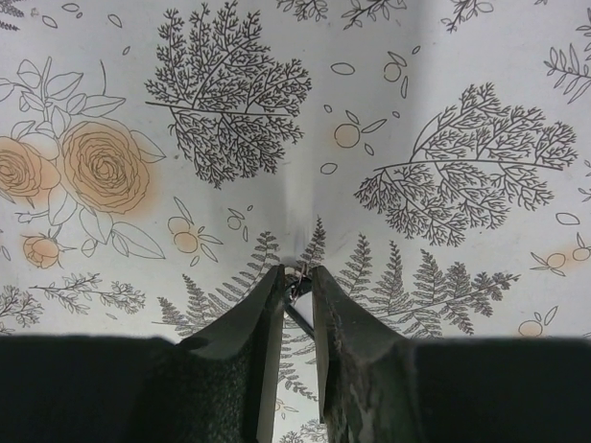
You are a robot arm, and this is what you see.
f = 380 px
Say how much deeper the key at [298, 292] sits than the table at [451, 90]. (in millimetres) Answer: 35 millimetres.
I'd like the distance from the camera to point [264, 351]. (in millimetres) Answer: 72 millimetres.
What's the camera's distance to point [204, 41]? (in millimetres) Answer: 130 millimetres.
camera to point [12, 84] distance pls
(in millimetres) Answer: 145 millimetres.
